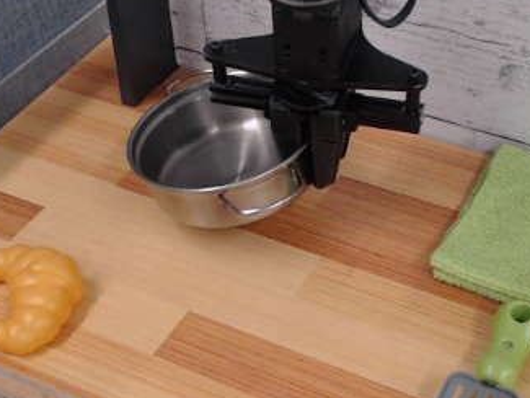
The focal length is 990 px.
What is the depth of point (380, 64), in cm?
44.0
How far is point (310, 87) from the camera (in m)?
0.44
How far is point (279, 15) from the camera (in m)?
0.41
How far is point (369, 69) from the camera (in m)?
0.44
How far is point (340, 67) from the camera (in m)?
0.43
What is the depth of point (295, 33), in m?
0.42
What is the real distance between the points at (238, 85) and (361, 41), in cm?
6.0
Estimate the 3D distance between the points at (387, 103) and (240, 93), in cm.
6.9
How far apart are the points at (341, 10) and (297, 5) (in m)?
0.03
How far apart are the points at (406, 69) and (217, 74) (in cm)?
8.8
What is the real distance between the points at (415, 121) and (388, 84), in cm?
2.4
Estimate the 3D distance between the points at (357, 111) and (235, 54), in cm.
6.1
